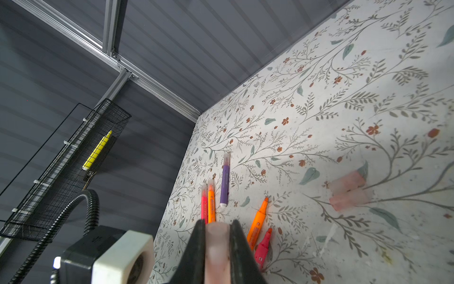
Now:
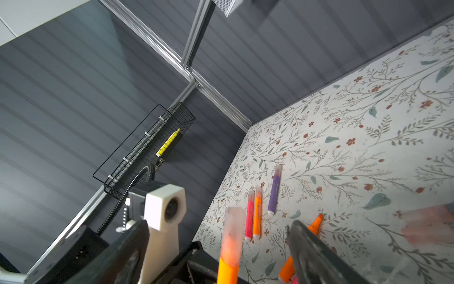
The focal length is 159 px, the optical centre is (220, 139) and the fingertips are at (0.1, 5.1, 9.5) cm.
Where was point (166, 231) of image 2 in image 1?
out of view
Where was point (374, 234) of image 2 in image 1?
[310, 207]
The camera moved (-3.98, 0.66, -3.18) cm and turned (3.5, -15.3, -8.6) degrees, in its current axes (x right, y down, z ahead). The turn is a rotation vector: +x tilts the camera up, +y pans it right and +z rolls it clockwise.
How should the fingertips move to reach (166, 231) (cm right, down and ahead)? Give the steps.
Same point in image 1: out of view, so can't triangulate
Depth by eye ≈ 14.9 cm
Right of the camera ≈ -5.0 cm
Down from the camera ≈ 8.1 cm
Offset = (right, down, depth) − fingertips = (-5.0, 8.1, 14.9) − (0.1, 5.1, 9.5) = (-5.1, 3.0, 5.4) cm
Between the fingers? no
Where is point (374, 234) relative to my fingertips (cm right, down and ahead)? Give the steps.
Same point in image 1: (310, 207)
Lens distortion: small, but non-square pixels can throw off triangulation
Depth by eye ≈ 20.7 cm
Right of the camera ≈ 20.2 cm
Down from the camera ≈ 11.5 cm
Offset = (right, down, depth) − fingertips = (20.2, 11.5, 20.7) − (0.1, 5.1, 9.5) = (20.1, 6.4, 11.2) cm
Between the fingers? no
